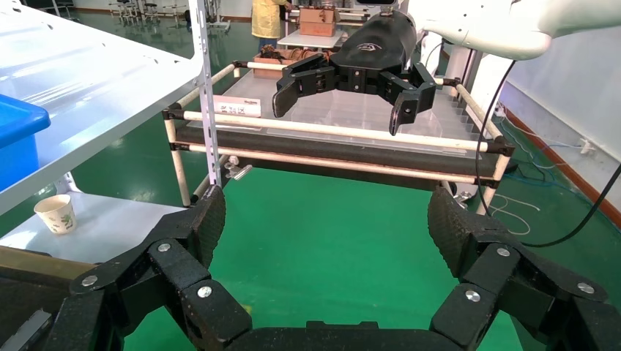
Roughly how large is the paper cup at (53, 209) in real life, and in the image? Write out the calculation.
Real size ≈ 9.3 cm
Endpoints: (50, 197), (59, 233)
Size in the image = √((59 - 50)² + (233 - 197)²) = 37 px
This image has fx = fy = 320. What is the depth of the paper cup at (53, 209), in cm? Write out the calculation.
Distance = focal length · real size / size in the image = 320 · 9.3 / 37 = 80.4 cm
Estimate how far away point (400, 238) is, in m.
0.67
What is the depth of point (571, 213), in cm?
194.0
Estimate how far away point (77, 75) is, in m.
0.53
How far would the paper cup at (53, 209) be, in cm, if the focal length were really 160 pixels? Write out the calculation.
Distance = focal length · real size / size in the image = 160 · 9.3 / 37 = 40.2 cm
